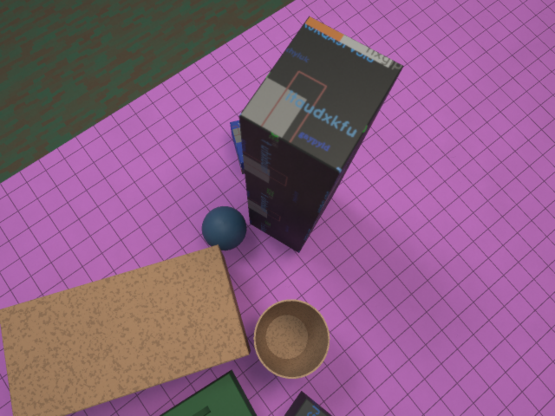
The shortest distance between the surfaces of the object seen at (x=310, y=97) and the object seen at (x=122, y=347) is 4 centimetres.
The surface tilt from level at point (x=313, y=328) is 78 degrees.
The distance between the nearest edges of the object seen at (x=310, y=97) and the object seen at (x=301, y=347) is 5 centimetres.
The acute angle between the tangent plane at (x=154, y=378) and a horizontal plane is 0 degrees.
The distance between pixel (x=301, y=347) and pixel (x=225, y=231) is 13 centimetres.
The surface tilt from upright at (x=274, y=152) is 0 degrees.
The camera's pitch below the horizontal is 74 degrees.
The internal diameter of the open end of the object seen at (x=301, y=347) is 6 centimetres.
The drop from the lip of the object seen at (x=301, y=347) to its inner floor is 7 centimetres.
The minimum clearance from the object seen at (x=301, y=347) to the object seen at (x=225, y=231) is 7 centimetres.
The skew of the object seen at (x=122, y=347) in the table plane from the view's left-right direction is 17 degrees.
